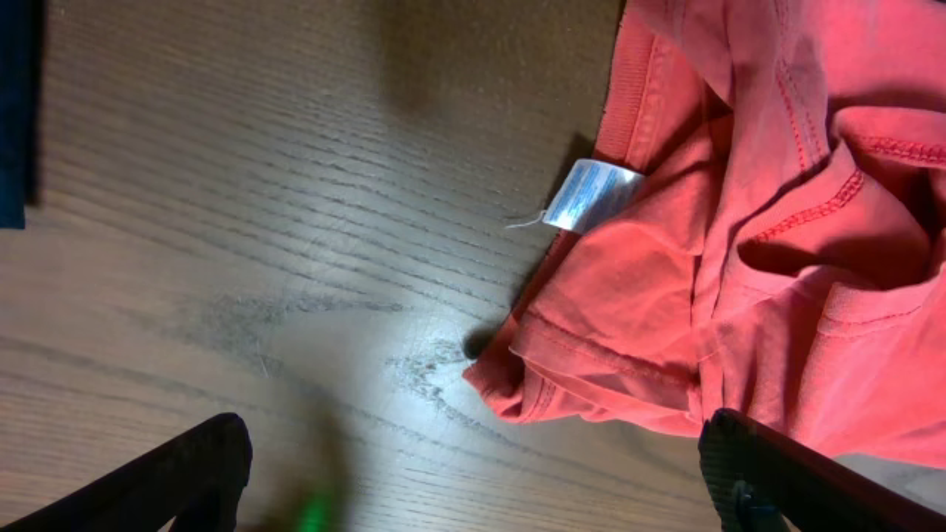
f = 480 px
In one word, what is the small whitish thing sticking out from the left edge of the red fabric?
Tag
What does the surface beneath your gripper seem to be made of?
Wood or wood-look laminate
For pointing straight at the white label located at (591,192), is the needed shift up or down in the camera frame?
Up
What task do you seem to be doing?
I seem to be handling a piece of clothing, perhaps to pick it up or fold it.
How far in front of the end effector tip, along its axis, is the white label located at (591,192)? Roughly is fine.
About 123 mm
